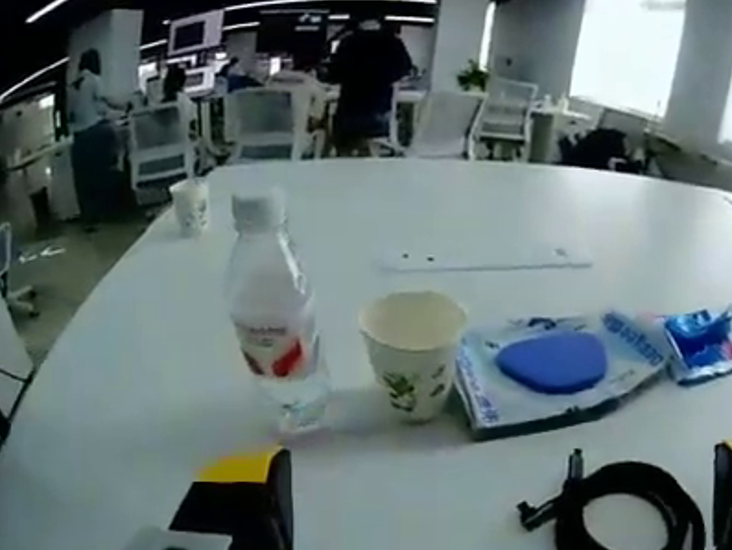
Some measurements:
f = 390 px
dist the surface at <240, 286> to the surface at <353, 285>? 9.7 inches.
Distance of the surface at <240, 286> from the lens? 8.8 inches.
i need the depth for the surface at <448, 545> 7.6 inches.
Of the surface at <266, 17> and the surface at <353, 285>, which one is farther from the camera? The surface at <266, 17>.
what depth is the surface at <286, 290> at 8.9 inches.
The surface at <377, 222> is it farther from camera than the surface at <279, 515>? Yes.
